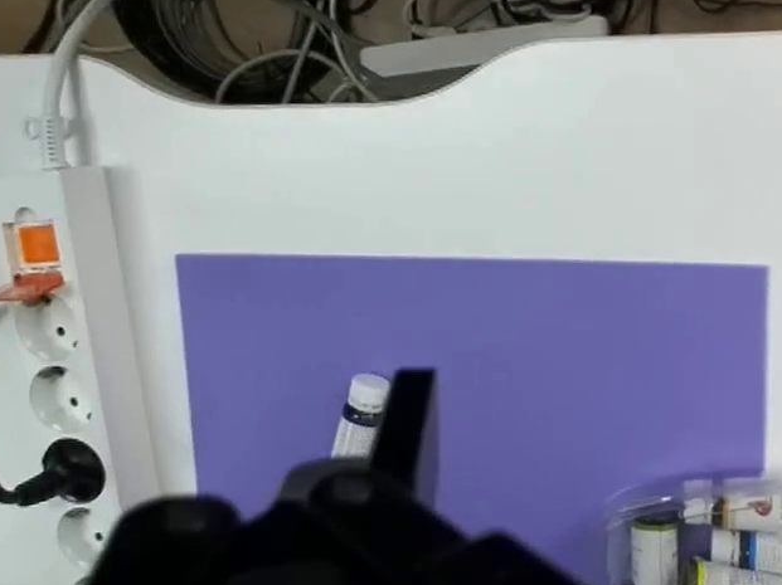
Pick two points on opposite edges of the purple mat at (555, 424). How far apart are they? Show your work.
Real size ≈ 32.6 cm
Edge pixels: (192, 417), (764, 429)
Size in pixels = √((764 - 192)² + (429 - 417)²) = 572 px
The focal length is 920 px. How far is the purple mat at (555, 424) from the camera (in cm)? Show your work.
Distance from the camera = focal length × real size / size in pixels = 920 × 32.6 / 572 = 52.4 cm
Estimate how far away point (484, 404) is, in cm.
50.8
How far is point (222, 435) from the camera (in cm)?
54.4
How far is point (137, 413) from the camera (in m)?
0.541
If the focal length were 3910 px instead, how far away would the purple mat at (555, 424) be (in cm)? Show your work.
Distance from the camera = focal length × real size / size in pixels = 3910 × 32.6 / 572 = 222.8 cm
